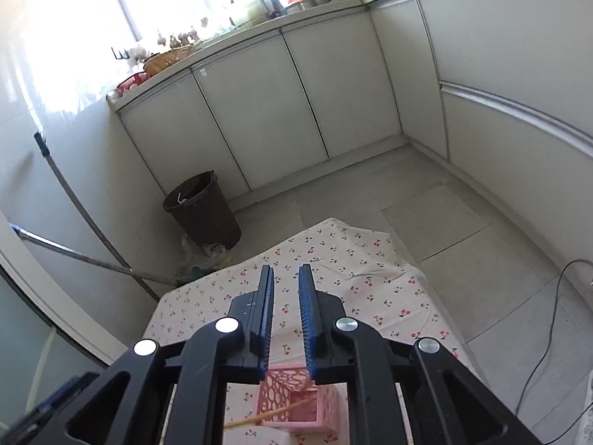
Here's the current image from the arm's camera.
(1) Work out the camera-relative left/right, up/down and forward/back move that takes the dark waste bin at pixel (197, 203) to the spot where the pink lattice holder at pixel (283, 386) is. (Unit: cm) A rough figure will do.
Solution: Right: 33 cm / down: 25 cm / back: 68 cm.
(2) Quick check: is the dark waste bin at pixel (197, 203) less than 40 cm wide?
Solution: Yes.
